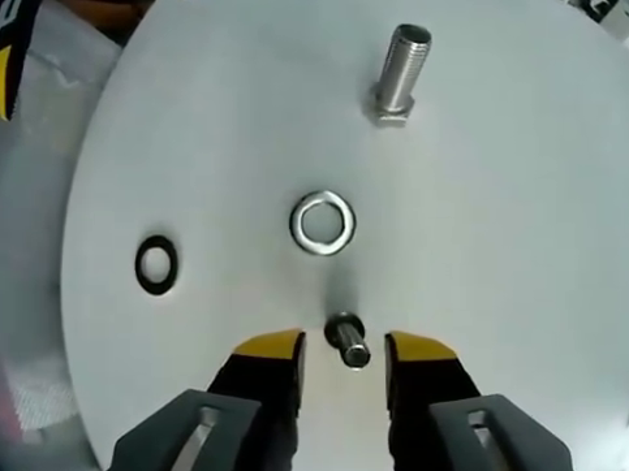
Camera-wise, the spot at pixel (120, 129) or the spot at pixel (395, 48), which is closer?
spot at pixel (395, 48)
distance camera the spot at pixel (331, 432)
Report lengths in inches. Roughly is fine. Digits only.
5
please estimate depth for the spot at pixel (159, 236)
Report lengths in inches. Roughly is fine. Digits only.
6
So how far is the spot at pixel (331, 432) from the spot at pixel (238, 312) (inches)? Roughly is fine. Digits only.
3
Do you think the spot at pixel (133, 238) or the spot at pixel (302, 430) is closer to the camera?
spot at pixel (302, 430)
What depth would a depth sensor at the camera report for the spot at pixel (238, 312) (inches)? Roughly is fine. Digits only.
6
